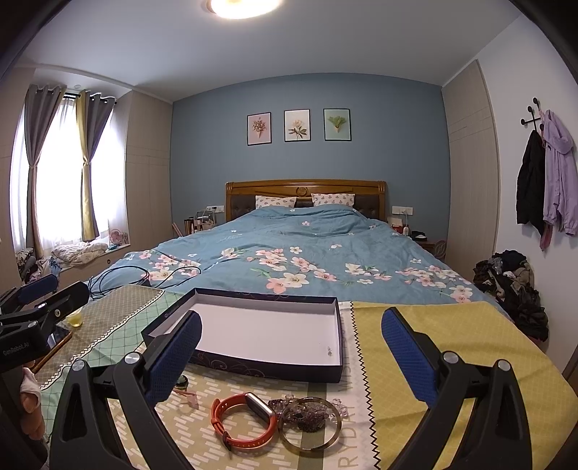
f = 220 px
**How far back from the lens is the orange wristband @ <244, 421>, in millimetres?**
181 mm.

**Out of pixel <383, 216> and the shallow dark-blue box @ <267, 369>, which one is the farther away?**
Looks like pixel <383, 216>.

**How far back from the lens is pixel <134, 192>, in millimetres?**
Approximately 2067 mm.

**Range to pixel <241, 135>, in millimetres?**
2364 mm from the camera.

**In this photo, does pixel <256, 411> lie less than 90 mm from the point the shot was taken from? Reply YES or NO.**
NO

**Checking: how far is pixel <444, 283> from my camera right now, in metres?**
That's 0.684 m.

